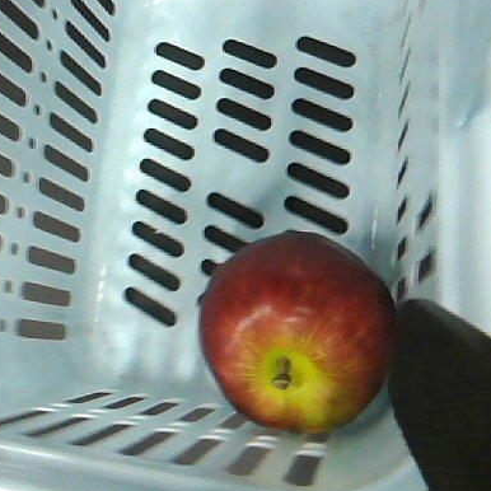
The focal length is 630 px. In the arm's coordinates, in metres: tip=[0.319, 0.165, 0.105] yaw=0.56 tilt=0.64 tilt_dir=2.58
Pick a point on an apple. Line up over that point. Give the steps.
Apple: pixel (298, 317)
Spot straight below the gripper: (264, 339)
Offset right in the image ≈ 0.013 m
Offset up in the image ≈ 0.008 m
Image right, in the arm's axes = (cos(yaw), sin(yaw)) = (cos(0.56), sin(0.56)) = (0.847, 0.531)
Image up, in the arm's axes = (-sin(yaw), cos(yaw)) = (-0.531, 0.847)
Move = offset right · image right + offset up · image up = 0.013 · (0.847, 0.531) + 0.008 · (-0.531, 0.847) = (0.007, 0.014) m
New position = tip + move = (0.319, 0.165) + (0.007, 0.014) = (0.326, 0.179) m
Length of the move = √(0.007² + 0.014²) = 0.016 m
Lined up before moving (within 0.02 m)? 0.016 < 0.02, so yes
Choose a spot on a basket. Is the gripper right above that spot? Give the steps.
Basket: pixel (120, 94)
Spot straight below the gripper: (264, 339)
Offset right in the image ≈ -0.090 m
Offset up in the image ≈ 0.135 m
Image right, in the arm's axes = (cos(yaw), sin(yaw)) = (cos(0.56), sin(0.56)) = (0.847, 0.531)
Image up, in the arm's axes = (-sin(yaw), cos(yaw)) = (-0.531, 0.847)
Move = offset right · image right + offset up · image up = -0.090 · (0.847, 0.531) + 0.135 · (-0.531, 0.847) = (-0.148, 0.067) m
New position = tip + move = (0.319, 0.165) + (-0.148, 0.067) = (0.171, 0.232) m
Length of the move = √((-0.148)² + 0.067²) = 0.162 m
Lined up (within 0.02 m)? 0.162 ≥ 0.02, so no
